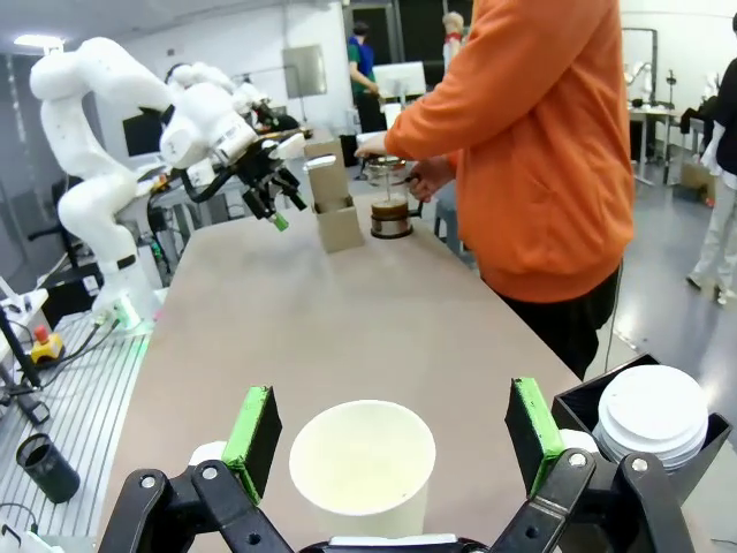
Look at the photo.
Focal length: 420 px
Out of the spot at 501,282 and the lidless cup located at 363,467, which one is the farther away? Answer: spot at 501,282
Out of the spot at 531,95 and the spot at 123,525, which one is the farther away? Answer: spot at 531,95
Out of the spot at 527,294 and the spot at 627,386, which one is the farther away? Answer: spot at 527,294
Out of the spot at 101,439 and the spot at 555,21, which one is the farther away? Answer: spot at 101,439
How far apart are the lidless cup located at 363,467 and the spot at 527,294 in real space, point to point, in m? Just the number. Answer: 0.470
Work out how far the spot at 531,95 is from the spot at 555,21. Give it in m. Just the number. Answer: 0.115
